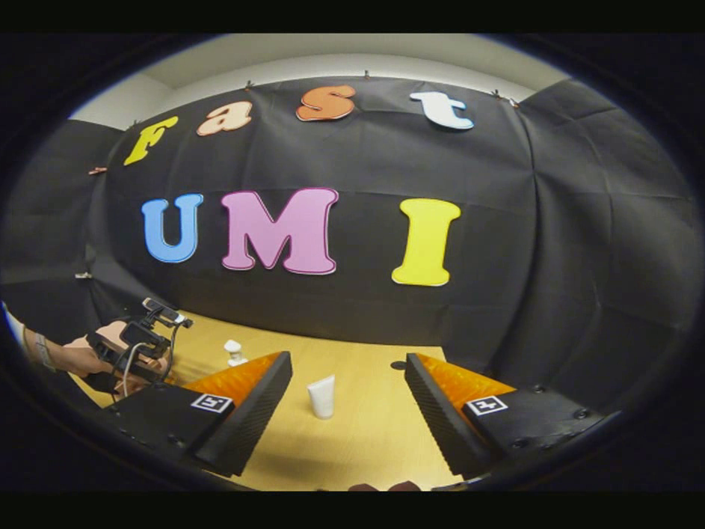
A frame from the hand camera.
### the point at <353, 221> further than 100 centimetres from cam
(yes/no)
No

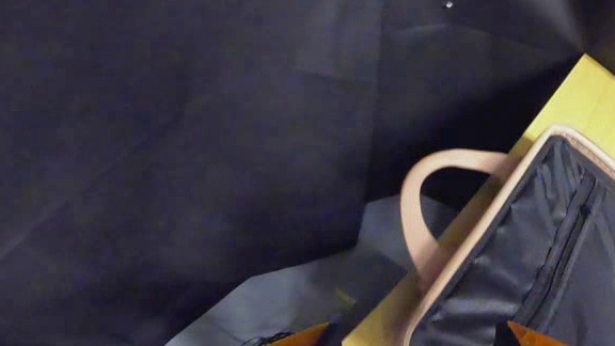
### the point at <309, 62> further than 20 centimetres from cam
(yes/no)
Yes

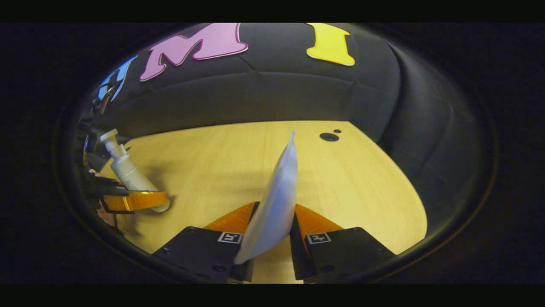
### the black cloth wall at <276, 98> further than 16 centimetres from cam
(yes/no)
Yes

